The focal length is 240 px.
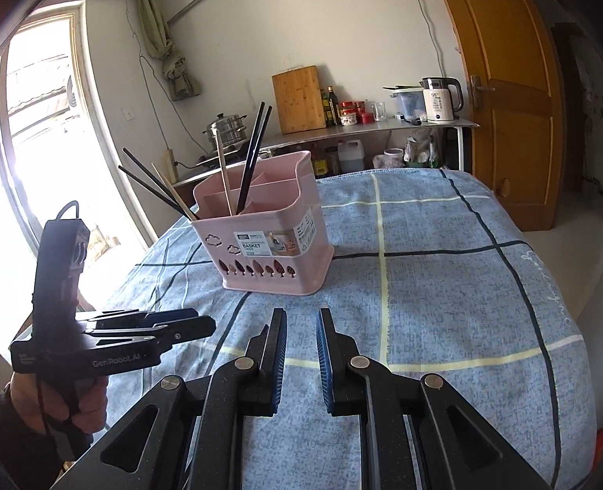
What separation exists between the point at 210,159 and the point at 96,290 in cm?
222.2

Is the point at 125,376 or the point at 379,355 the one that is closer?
the point at 379,355

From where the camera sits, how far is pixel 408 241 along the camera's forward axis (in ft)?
0.984

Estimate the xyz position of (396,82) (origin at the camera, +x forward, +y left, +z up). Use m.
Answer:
(1.177, -0.595, 1.023)

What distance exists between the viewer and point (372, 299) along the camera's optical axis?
9.26 inches

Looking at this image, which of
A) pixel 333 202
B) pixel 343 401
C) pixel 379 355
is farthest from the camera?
pixel 333 202

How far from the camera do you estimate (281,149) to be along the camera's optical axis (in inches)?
51.51

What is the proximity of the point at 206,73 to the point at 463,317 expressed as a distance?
1977mm

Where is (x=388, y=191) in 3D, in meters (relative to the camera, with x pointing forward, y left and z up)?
(0.448, -0.170, 0.107)

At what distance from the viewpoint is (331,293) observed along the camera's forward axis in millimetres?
262

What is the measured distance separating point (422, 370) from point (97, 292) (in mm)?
3029

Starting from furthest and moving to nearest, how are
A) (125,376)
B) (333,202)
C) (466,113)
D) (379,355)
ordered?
(466,113) → (333,202) → (125,376) → (379,355)

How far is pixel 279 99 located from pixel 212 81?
0.558 m

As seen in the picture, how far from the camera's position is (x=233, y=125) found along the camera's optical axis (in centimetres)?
130.7

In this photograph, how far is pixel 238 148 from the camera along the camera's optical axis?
1255mm

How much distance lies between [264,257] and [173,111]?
1711 mm

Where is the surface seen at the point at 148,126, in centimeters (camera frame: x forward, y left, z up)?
(118.5, 97.9, 78.1)

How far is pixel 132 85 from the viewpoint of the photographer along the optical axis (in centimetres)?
99.3

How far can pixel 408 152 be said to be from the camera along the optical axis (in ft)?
4.216

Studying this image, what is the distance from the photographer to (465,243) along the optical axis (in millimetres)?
265

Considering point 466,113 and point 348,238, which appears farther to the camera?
point 466,113

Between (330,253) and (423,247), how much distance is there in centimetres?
12.5

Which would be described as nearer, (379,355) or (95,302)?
(379,355)
